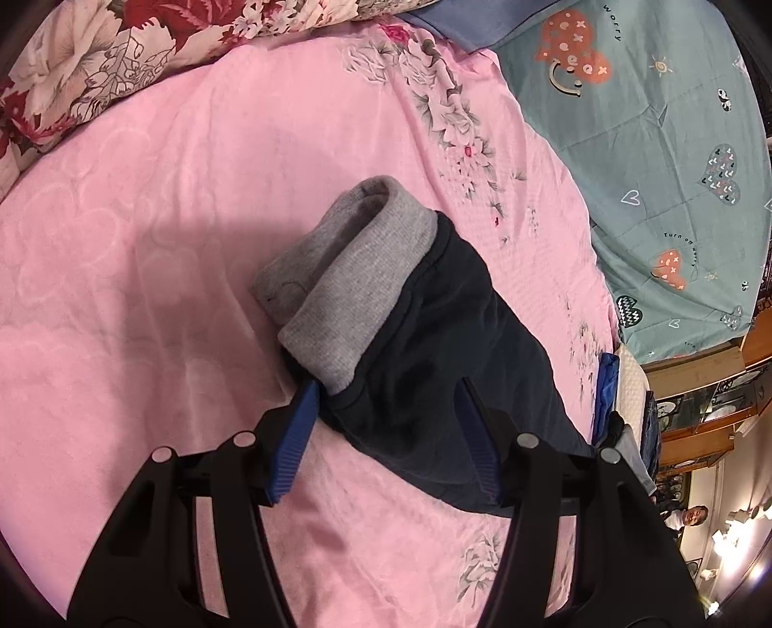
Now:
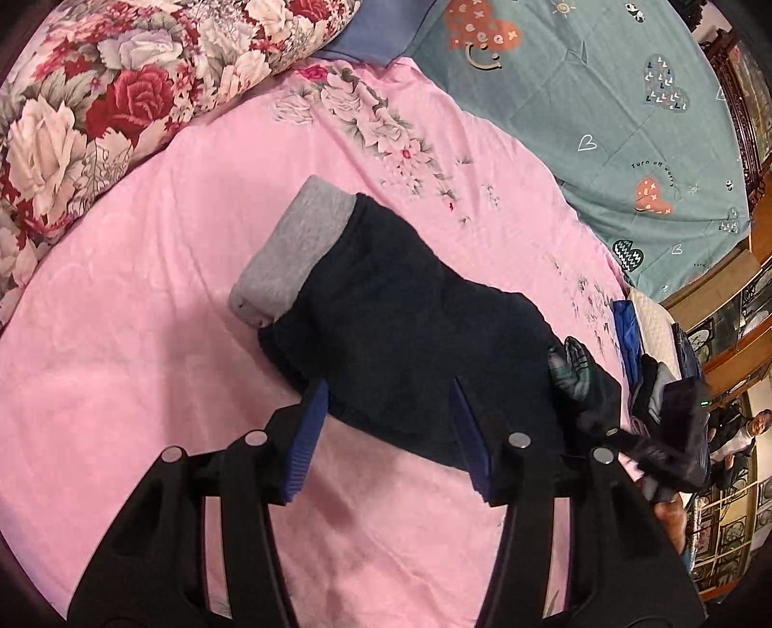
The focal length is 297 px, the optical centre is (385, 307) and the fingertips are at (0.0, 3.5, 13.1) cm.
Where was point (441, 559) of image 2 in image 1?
[408, 584]
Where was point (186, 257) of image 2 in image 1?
[207, 207]
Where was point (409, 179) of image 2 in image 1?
[465, 180]
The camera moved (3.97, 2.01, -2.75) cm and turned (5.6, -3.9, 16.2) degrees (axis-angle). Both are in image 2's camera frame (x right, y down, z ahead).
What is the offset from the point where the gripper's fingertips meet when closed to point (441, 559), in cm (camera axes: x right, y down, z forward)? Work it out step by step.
Same point in image 1: (408, 584)
Lens distortion: too large to triangulate
Depth ≈ 13.9 cm
Right of the camera ≈ 3.6 cm
Down from the camera ≈ 16.5 cm
From the fingertips = (right, down, depth) - fingertips = (3.6, 16.5, 13.9) - (0.0, 3.5, 13.1) = (3.6, 13.0, 0.8) cm
Is that point where the fingertips would close? no
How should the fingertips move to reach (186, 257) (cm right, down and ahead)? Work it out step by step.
Same point in image 1: (207, 207)
Lens distortion: too large to triangulate
Depth ≈ 15.7 cm
Right of the camera ≈ -12.8 cm
Down from the camera ≈ -3.2 cm
From the fingertips = (right, down, depth) - fingertips = (-12.8, -3.2, 15.7) - (0.0, 3.5, 13.1) = (-12.8, -6.7, 2.6) cm
Is that point where the fingertips would close? no
